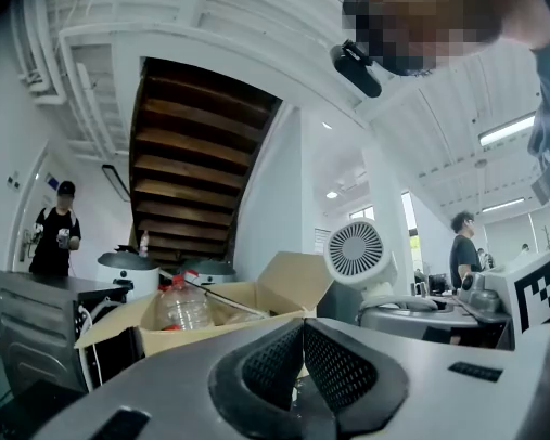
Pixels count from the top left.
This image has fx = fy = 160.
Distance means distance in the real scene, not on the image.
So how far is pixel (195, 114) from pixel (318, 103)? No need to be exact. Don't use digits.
one hundred eleven centimetres
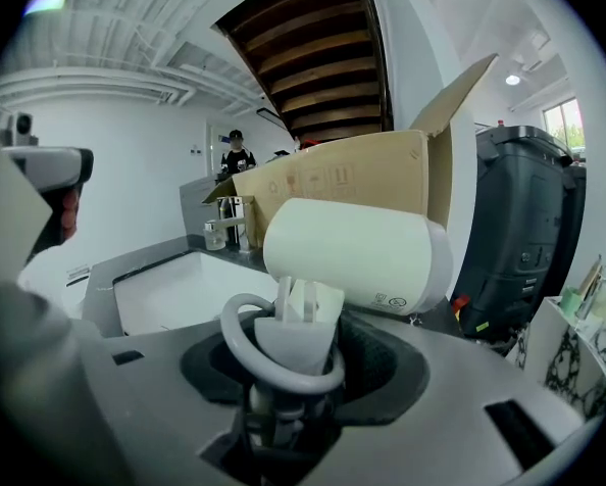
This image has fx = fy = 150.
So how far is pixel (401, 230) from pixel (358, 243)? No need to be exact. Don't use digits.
three centimetres
